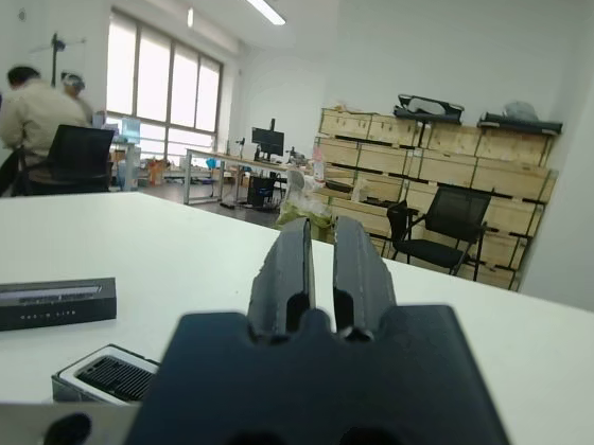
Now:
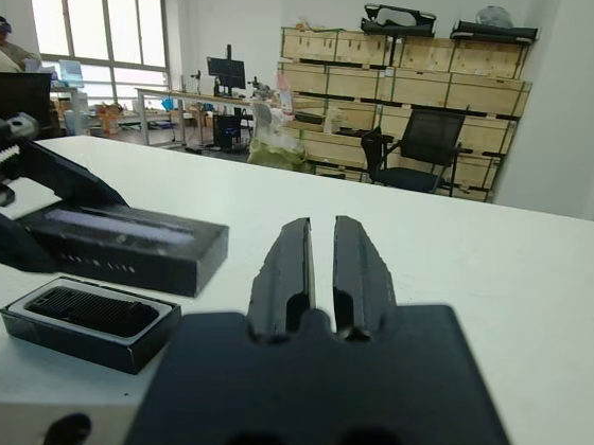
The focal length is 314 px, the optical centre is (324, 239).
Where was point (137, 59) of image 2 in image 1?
[190, 123]
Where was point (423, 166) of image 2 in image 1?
[448, 241]
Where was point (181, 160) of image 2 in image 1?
[222, 224]
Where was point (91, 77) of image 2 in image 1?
[148, 135]
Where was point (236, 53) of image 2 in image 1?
[278, 126]
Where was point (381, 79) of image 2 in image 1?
[409, 158]
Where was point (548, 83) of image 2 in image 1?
[575, 173]
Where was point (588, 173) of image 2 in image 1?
out of view
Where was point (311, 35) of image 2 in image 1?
[347, 116]
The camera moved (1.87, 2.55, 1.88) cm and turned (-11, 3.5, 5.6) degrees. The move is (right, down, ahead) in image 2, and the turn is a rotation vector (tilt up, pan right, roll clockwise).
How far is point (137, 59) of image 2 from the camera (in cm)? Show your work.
Same point in image 1: (190, 123)
Lens distortion: small
Without the rotation = (190, 123) rotated by (11, -3.5, -5.6) degrees = (137, 60)
Disparity in y = 60 - 59 = 1 px, too small to triangulate
Estimated depth ~ 471.3 cm
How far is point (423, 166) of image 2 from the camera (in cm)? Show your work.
Same point in image 1: (448, 241)
Lens distortion: small
Without the rotation = (448, 241) rotated by (11, -3.5, -5.6) degrees = (425, 169)
Disparity in y = 169 - 166 = 3 px, too small to triangulate
Estimated depth ~ 257.6 cm
